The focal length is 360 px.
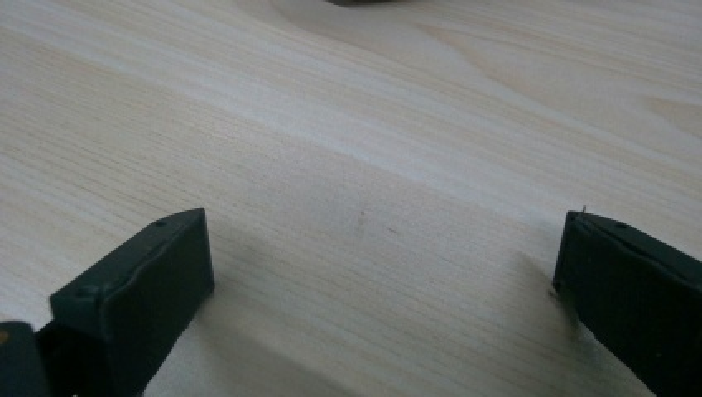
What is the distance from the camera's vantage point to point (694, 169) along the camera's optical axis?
0.12 metres

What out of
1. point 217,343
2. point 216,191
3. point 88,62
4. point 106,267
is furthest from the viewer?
point 88,62

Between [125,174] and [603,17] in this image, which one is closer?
[125,174]

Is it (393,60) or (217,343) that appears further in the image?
(393,60)

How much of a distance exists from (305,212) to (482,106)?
0.07 m

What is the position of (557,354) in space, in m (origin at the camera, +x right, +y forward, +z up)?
(0.053, 0.091, -0.040)

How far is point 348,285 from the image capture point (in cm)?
9.9

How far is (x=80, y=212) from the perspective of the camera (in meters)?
0.11

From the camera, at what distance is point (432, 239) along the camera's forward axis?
0.345ft

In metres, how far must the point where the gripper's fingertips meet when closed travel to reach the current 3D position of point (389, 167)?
0.02

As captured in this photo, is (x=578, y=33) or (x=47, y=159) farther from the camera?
(x=578, y=33)

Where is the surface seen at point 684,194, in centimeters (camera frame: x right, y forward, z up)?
(10.4, 11.2, 0.1)

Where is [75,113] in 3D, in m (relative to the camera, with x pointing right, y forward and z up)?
(-0.097, 0.126, 0.030)

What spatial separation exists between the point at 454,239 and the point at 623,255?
4.3 centimetres

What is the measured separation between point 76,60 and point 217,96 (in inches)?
2.40

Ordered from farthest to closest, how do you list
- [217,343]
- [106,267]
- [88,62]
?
[88,62] > [217,343] > [106,267]

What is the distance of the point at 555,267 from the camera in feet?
0.33

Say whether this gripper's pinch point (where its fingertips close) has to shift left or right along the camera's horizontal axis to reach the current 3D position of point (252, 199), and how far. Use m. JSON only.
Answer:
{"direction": "left", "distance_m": 0.039}

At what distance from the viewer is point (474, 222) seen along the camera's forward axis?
10.7cm

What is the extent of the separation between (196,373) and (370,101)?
0.10 metres

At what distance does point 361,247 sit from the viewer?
104mm

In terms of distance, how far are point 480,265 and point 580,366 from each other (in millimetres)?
33

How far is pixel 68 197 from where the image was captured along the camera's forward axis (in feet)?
0.36

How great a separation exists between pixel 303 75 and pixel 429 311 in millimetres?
94

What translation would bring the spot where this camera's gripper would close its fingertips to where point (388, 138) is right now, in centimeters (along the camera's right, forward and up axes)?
(0.4, 0.9, 2.7)

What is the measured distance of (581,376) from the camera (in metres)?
0.09

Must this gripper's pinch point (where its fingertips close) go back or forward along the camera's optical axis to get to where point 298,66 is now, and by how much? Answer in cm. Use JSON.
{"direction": "forward", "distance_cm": 2.4}
